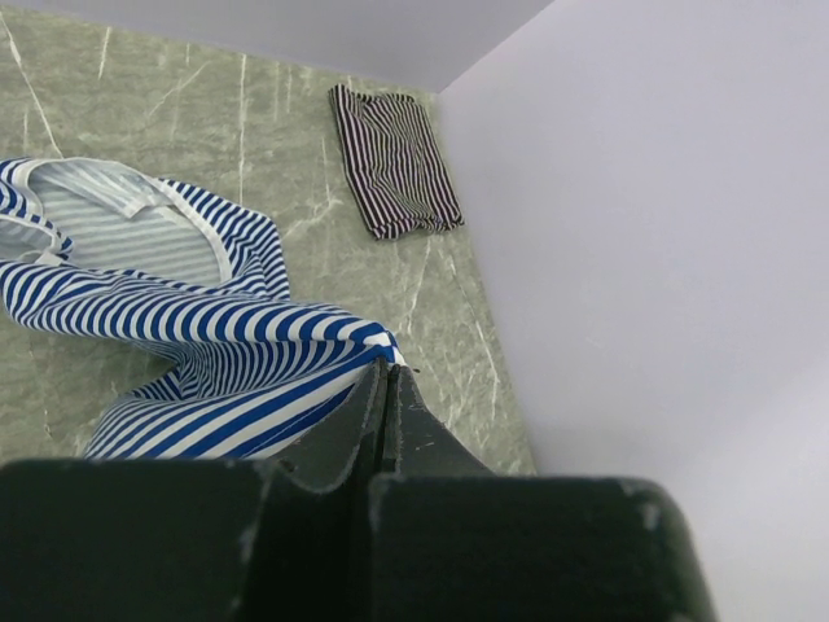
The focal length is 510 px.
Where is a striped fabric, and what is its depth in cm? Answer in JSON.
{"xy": [395, 171], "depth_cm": 72.3}
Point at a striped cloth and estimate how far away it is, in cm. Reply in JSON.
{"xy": [266, 363], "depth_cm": 21.5}
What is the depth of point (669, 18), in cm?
60.1
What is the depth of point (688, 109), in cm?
60.0
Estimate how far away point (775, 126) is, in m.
0.542
